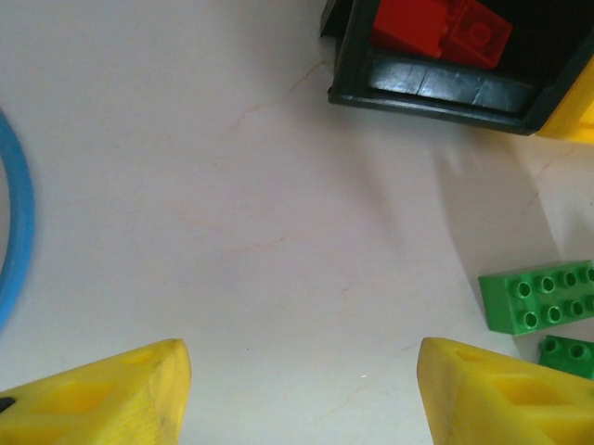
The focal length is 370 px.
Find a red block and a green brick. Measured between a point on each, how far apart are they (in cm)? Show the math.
Red block: pixel (475, 42), depth: about 20.5 cm
Green brick: pixel (529, 300), depth: about 19.5 cm
Difference in the image plane: about 14.7 cm
Depth difference = 20.5 - 19.5 = 1.0 cm
Distance = sqrt(difference in the image plane^2 + depth difference^2) = sqrt(14.7^2 + 1.0^2) = 14.7 cm
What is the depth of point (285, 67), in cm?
20.4
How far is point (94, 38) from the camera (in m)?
0.183
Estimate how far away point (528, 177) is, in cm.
23.1
